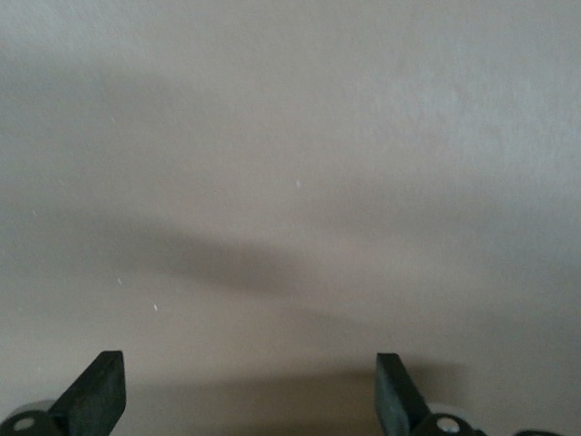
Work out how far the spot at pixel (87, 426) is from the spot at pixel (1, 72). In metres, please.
About 0.183 metres apart.

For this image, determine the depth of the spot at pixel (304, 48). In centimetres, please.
Roughly 21.3 centimetres from the viewpoint.

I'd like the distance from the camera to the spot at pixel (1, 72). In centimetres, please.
Its depth is about 21.0 centimetres.

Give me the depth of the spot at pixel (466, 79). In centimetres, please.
22.1 centimetres.

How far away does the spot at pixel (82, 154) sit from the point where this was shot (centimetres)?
It's about 22.2 centimetres away.

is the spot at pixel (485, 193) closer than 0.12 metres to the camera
Nope

